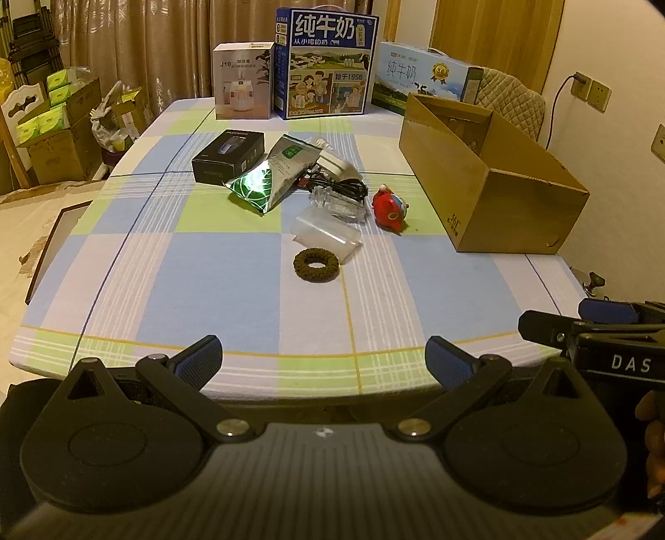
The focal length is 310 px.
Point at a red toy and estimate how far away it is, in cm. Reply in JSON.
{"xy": [390, 207], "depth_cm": 39.5}
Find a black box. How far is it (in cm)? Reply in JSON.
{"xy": [228, 154], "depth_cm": 45.8}
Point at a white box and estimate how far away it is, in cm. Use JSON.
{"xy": [243, 81], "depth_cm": 60.3}
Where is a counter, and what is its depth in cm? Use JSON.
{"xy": [174, 286], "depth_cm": 31.9}
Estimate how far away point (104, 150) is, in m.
1.014
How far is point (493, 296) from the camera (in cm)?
34.7
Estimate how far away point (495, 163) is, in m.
0.587
